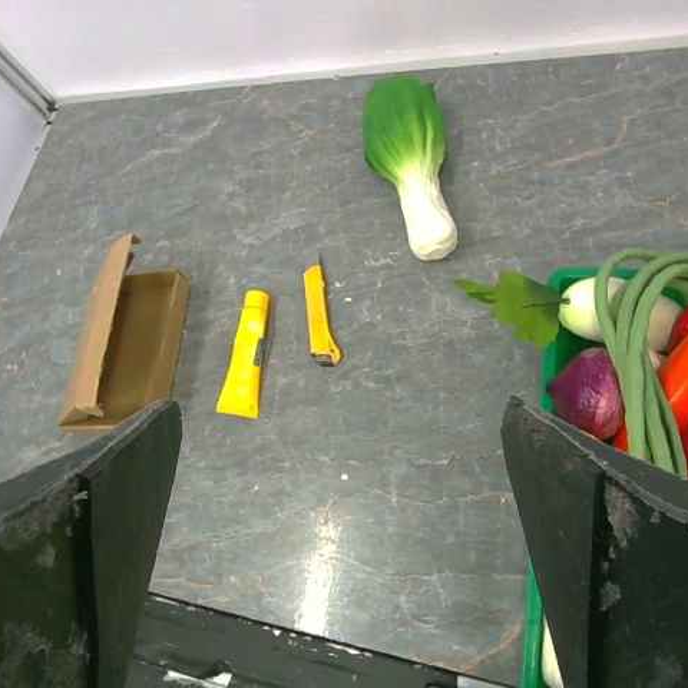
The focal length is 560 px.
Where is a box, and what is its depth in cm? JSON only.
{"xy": [123, 371], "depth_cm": 70.4}
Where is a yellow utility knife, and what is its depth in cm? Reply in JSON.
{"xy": [327, 354], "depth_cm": 62.3}
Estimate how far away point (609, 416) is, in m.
0.425
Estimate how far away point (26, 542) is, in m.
0.078
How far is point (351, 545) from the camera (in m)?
0.550
